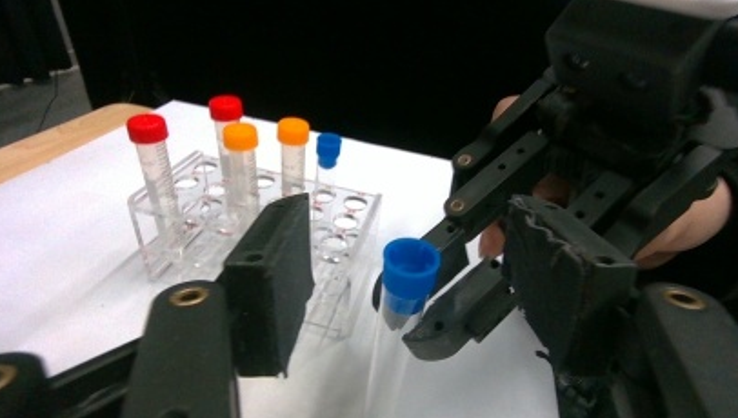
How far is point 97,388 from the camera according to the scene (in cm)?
6.1

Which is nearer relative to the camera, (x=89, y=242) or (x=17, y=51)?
(x=89, y=242)

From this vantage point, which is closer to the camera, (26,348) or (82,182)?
(26,348)

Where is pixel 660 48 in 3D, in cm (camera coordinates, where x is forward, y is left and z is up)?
(10.6, -8.0, 4.4)

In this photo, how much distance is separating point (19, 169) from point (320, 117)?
751 millimetres

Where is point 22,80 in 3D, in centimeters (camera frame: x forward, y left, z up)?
(195.4, 172.0, 63.7)

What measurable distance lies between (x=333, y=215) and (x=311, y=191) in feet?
0.105

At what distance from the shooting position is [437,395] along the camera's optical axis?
0.245 meters

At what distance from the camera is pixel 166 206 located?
25.8 centimetres

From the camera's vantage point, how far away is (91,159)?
0.417 metres

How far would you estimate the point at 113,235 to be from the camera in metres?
0.329

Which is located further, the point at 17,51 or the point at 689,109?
the point at 17,51

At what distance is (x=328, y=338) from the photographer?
0.270 metres

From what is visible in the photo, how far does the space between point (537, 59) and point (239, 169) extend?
2.468 ft

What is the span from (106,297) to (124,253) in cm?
4.5

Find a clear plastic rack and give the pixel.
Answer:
[168,246]

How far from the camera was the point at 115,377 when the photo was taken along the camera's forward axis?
6.2cm

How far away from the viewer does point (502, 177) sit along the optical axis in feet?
0.493

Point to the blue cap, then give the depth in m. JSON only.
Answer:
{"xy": [409, 269], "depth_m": 0.118}
